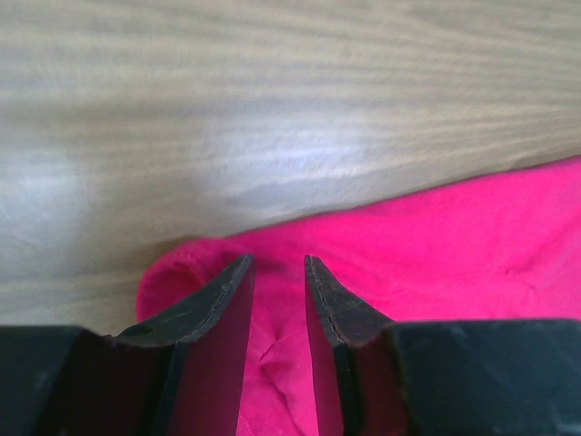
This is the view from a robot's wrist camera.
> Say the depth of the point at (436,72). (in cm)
20.4 cm
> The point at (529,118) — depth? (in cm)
24.4 cm
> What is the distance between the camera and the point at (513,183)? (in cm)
23.7 cm
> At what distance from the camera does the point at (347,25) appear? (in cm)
17.5 cm
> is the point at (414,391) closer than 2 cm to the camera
nope
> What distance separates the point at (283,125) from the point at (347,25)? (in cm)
6.0 cm
